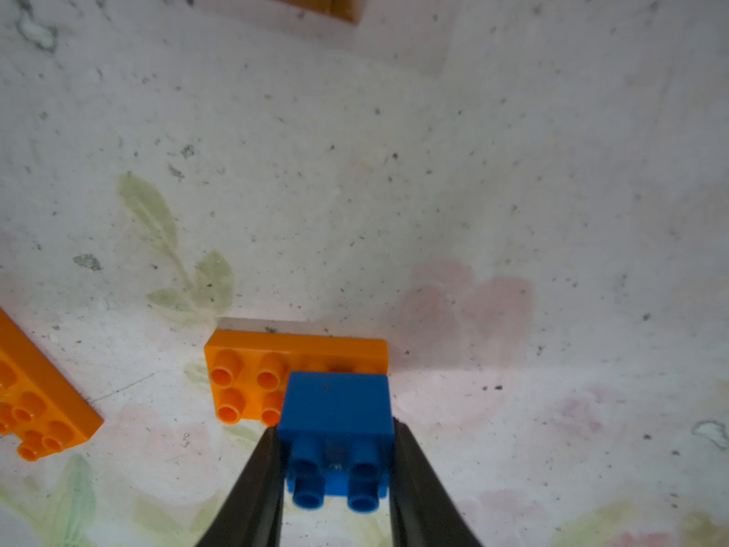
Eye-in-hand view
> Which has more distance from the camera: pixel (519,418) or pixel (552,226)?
Pixel (519,418)
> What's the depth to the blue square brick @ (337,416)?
0.087 m
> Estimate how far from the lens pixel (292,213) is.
0.093 m
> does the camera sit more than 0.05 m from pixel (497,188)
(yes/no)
Yes
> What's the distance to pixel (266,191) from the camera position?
0.090 m
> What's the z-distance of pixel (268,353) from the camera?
0.103 m
